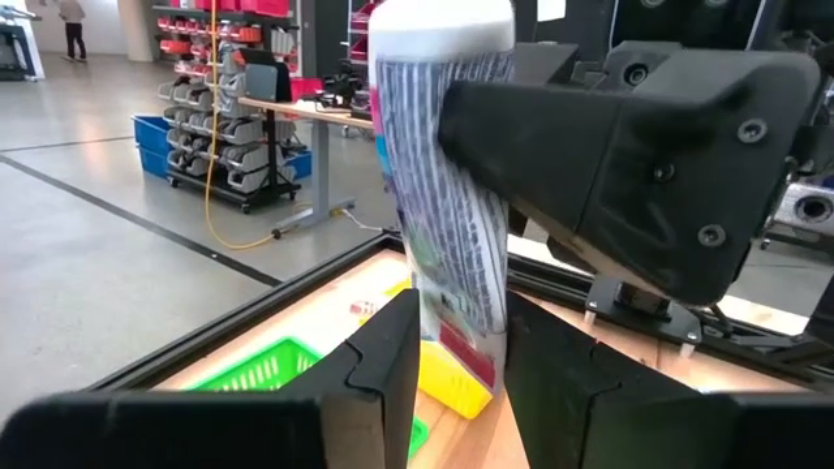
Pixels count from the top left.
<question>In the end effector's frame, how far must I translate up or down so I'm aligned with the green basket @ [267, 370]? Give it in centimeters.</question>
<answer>You'd move 16.2 centimeters down.</answer>
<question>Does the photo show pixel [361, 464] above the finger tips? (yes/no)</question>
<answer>No.</answer>
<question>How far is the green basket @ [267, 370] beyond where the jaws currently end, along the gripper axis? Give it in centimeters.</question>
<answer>Approx. 18.7 centimeters.</answer>
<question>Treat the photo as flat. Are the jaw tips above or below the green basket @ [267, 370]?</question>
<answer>In the photo, the jaw tips are above the green basket @ [267, 370].</answer>
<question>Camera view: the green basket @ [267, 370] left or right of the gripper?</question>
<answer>The answer is left.</answer>
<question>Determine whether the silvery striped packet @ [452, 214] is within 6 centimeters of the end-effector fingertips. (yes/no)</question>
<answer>yes</answer>
